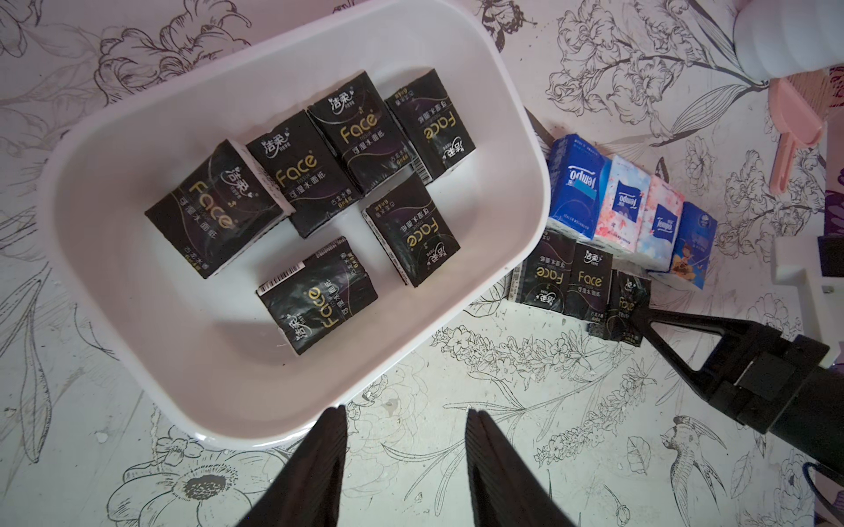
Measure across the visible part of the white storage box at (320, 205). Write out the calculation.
Physical span ≈ 24.0 cm
Opposite edges: (95, 328), (518, 99)
Span in the image = √((518 − 95)² + (328 − 99)²) = 481 px
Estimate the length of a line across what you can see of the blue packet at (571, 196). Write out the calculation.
Physical span ≈ 7.4 cm
Opposite edges: (563, 232), (584, 141)
Span in the image = √((584 − 563)² + (232 − 141)²) = 93 px
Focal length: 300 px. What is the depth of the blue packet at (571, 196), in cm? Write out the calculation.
Depth = focal length × physical span ÷ span in the image = 300 × 7.4 ÷ 93 = 23.9 cm
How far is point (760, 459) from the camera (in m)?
0.380
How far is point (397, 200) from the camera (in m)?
0.202
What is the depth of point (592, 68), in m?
0.291
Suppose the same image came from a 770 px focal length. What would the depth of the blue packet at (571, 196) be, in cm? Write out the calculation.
Depth = focal length × physical span ÷ span in the image = 770 × 7.4 ÷ 93 = 61.3 cm
